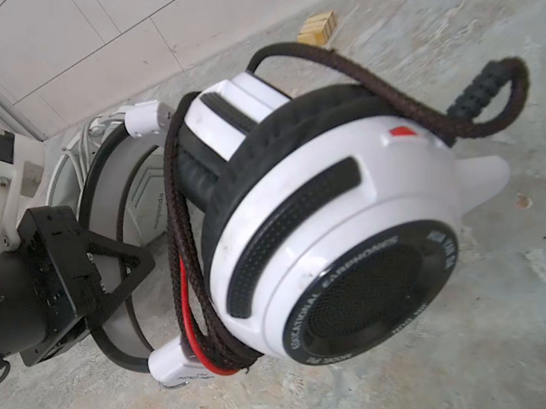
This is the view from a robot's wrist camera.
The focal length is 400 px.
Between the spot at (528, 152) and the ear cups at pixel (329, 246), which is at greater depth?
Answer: the spot at (528, 152)
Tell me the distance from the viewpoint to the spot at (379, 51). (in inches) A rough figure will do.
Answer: 17 in
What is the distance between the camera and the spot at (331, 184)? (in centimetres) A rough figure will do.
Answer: 13 cm
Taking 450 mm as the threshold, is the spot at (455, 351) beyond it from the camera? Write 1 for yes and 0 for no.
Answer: 0
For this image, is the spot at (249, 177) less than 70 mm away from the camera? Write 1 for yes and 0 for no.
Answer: 0
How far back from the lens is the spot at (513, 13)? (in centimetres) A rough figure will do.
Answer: 37 cm
